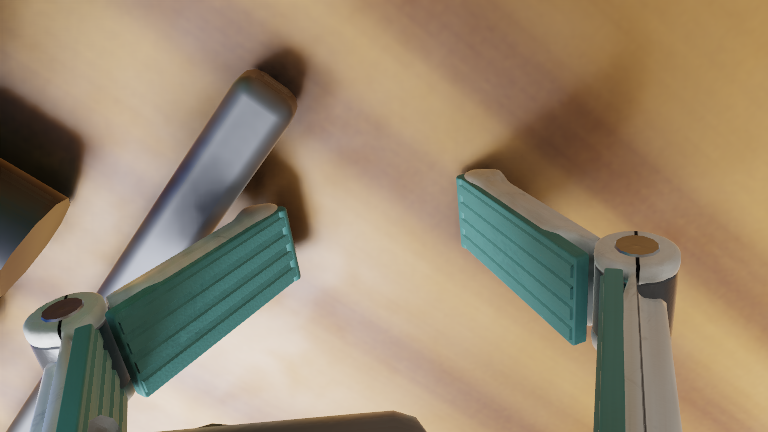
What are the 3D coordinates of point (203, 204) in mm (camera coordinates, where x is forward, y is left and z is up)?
(158, 50, 3)

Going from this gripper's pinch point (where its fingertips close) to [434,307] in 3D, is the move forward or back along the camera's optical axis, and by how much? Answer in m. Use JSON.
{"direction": "forward", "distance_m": 0.023}

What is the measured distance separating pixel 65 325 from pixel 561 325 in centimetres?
11.0

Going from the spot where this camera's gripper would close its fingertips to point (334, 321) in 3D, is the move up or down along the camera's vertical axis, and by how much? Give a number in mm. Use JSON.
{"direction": "down", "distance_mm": 32}

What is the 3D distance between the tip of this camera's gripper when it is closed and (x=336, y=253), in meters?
0.018

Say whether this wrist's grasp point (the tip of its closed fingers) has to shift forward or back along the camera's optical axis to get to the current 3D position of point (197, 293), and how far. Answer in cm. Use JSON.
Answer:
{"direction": "back", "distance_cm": 3.0}

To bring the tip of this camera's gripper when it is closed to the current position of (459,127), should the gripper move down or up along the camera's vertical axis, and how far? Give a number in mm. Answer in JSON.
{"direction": "up", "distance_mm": 31}

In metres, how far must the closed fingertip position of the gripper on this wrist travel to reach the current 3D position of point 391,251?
0.017

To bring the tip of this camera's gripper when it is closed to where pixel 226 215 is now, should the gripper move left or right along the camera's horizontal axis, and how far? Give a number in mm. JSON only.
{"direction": "left", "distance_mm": 44}

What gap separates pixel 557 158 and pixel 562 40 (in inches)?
1.36

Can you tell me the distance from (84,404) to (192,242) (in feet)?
0.222

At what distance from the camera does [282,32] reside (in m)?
0.156

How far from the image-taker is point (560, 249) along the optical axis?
4.97 inches

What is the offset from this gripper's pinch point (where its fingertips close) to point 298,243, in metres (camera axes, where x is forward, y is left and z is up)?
(0.012, 0.022, -0.004)

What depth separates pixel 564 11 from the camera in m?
0.155

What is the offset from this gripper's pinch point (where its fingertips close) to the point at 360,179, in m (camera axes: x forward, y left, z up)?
(0.002, 0.002, 0.016)

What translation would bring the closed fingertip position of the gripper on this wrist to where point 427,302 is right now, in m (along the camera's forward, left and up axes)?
(0.022, -0.020, -0.025)

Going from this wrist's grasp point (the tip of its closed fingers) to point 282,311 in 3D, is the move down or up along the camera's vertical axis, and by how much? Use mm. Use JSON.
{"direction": "down", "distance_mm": 28}

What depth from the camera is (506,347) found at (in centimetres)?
20.3

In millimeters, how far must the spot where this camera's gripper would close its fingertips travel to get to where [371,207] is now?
10
